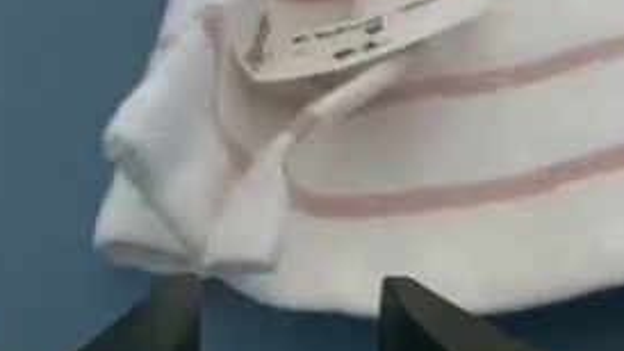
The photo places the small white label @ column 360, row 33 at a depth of seventeen centimetres.
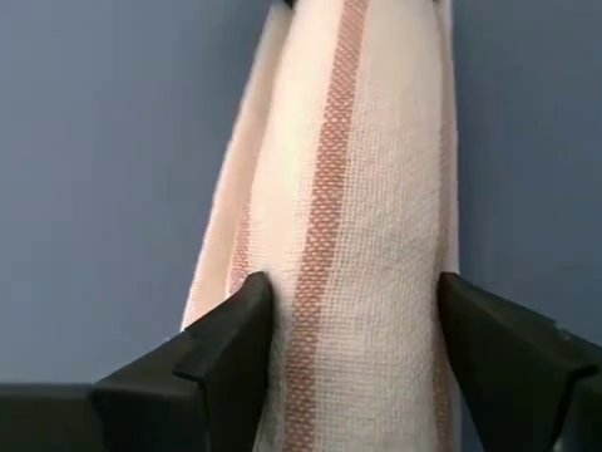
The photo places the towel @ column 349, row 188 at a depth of ten centimetres.
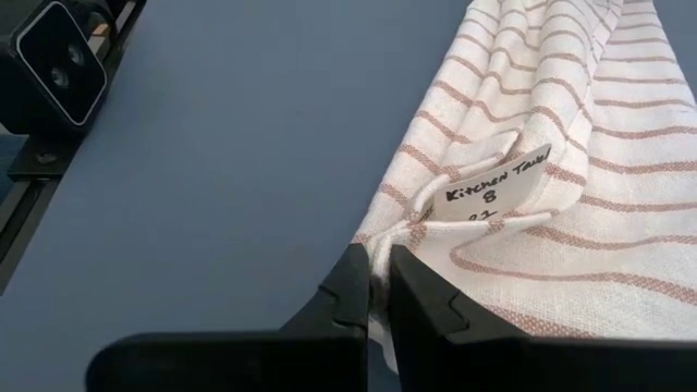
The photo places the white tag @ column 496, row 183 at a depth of fifteen centimetres.
